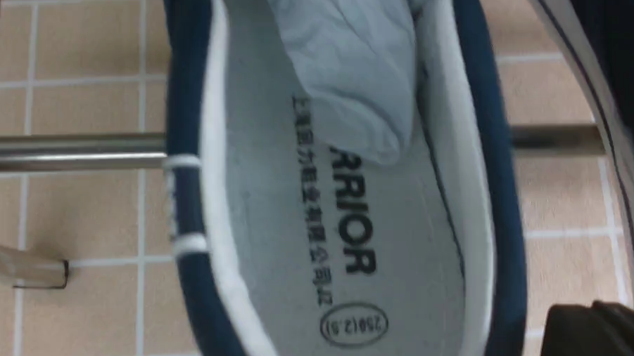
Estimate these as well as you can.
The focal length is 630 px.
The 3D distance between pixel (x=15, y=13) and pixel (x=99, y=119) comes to 6.6 centimetres.
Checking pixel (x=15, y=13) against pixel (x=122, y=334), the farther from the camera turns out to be pixel (x=15, y=13).
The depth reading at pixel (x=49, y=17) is 29.6 centimetres.
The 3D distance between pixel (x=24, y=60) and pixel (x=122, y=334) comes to 13.0 centimetres.
